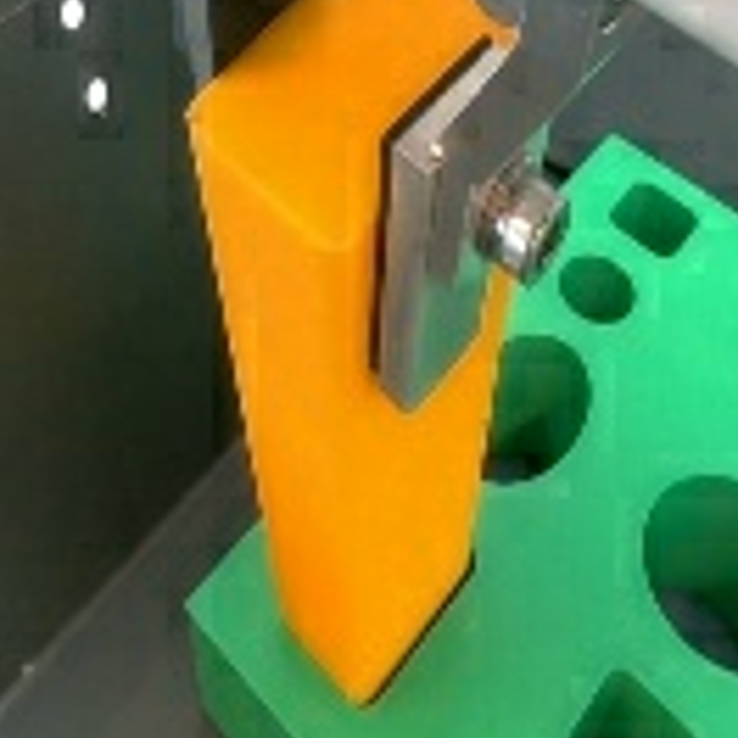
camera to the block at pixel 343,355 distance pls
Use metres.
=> It's about 0.134 m away.
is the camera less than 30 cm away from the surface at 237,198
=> Yes
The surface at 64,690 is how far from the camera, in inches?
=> 11.1 in from the camera.
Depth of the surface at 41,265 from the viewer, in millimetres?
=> I'd say 258 mm.
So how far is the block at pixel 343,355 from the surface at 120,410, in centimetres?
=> 18.1 cm or so.
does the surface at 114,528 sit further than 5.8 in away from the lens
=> Yes
